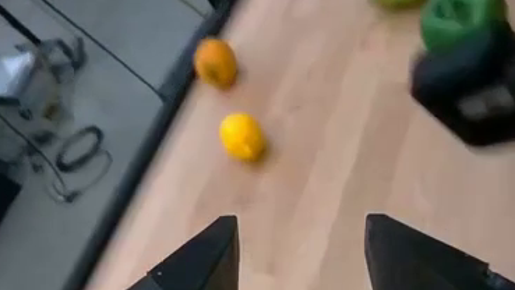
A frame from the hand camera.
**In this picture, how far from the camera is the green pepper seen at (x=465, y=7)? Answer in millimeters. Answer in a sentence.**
The camera sees the green pepper seen at (x=465, y=7) at a depth of 431 millimeters.

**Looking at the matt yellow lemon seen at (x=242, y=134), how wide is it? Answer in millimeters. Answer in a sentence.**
The width across the matt yellow lemon seen at (x=242, y=134) works out to 48 millimeters.

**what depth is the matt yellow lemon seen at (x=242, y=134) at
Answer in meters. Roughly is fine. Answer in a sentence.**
The matt yellow lemon seen at (x=242, y=134) is at a depth of 0.53 meters.

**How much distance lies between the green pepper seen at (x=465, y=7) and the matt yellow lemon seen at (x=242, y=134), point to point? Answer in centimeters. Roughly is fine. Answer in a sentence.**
A straight line from the green pepper seen at (x=465, y=7) to the matt yellow lemon seen at (x=242, y=134) would be 27 centimeters long.

